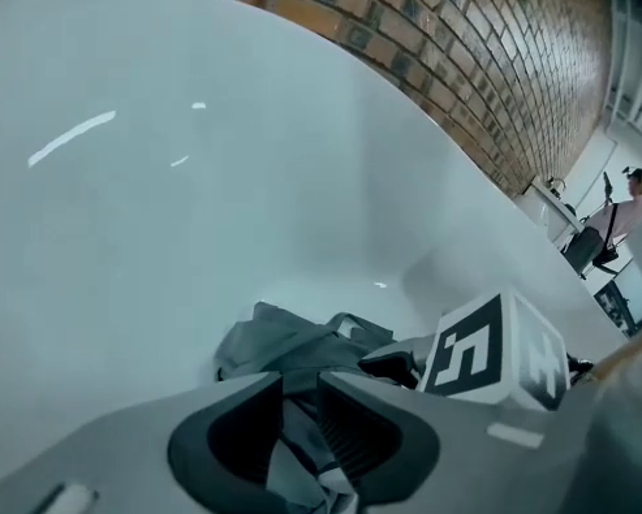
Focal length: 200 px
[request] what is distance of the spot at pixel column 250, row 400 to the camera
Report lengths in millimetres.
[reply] 64 mm
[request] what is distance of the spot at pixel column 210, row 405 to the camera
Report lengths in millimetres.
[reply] 51 mm
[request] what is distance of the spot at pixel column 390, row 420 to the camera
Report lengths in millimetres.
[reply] 54 mm
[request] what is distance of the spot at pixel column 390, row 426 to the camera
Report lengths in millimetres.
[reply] 53 mm
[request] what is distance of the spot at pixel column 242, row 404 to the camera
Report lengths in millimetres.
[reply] 59 mm
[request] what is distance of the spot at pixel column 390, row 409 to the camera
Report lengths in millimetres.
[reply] 61 mm
